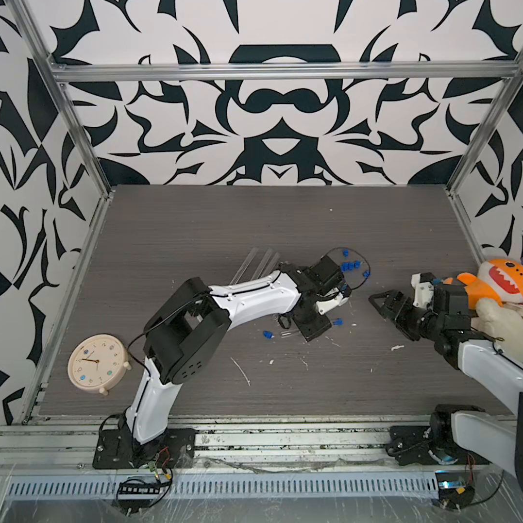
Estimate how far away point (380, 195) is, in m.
1.260
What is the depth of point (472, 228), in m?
1.206
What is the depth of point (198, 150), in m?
1.166
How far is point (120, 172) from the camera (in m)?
1.245
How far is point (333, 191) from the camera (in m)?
1.276
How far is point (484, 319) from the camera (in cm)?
82.9
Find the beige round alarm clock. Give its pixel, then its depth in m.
(98, 362), 0.839 m
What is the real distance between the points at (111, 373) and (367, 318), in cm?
62.3
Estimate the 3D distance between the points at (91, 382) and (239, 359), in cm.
33.2
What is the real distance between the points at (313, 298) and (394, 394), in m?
0.360
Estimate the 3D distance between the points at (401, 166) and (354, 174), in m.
0.156
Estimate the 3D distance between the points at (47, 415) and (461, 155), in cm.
134.6
